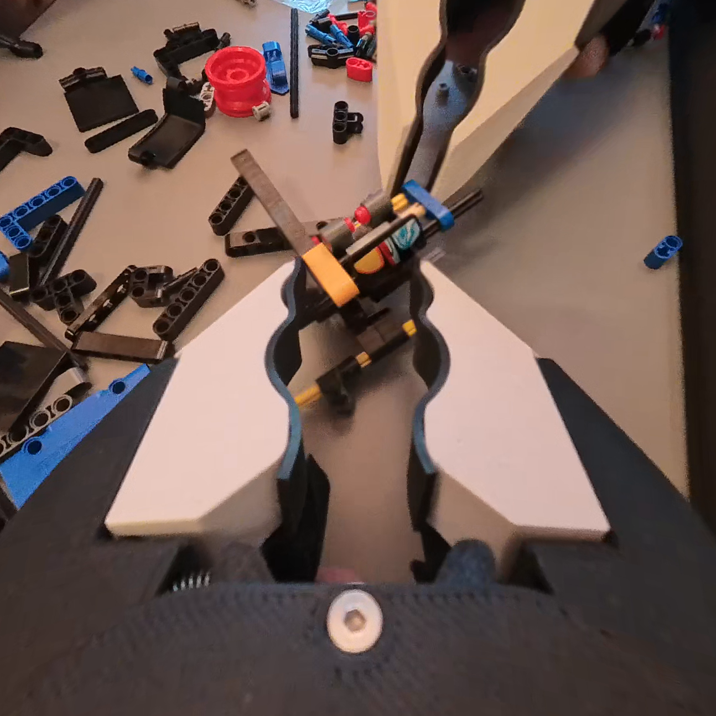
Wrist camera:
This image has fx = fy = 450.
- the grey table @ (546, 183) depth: 8.2 inches
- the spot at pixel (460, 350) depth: 3.7 inches
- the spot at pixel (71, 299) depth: 7.1 inches
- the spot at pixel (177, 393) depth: 3.4 inches
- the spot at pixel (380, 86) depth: 5.4 inches
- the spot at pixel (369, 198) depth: 5.2 inches
